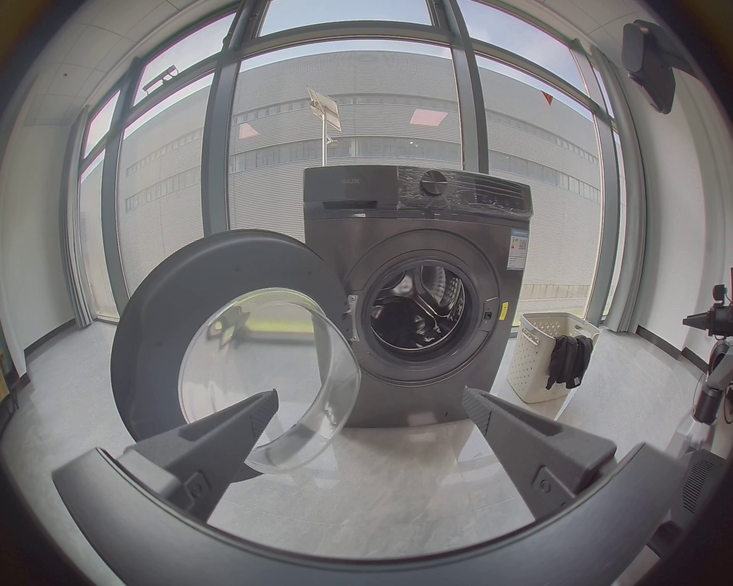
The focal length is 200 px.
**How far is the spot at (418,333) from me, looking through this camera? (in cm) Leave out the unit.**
68.1

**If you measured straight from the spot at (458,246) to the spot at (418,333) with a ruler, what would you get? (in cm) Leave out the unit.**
34.6

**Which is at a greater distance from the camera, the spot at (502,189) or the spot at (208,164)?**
spot at (208,164)

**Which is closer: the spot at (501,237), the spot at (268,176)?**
spot at (501,237)

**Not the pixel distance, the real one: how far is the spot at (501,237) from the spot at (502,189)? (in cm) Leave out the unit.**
12.2

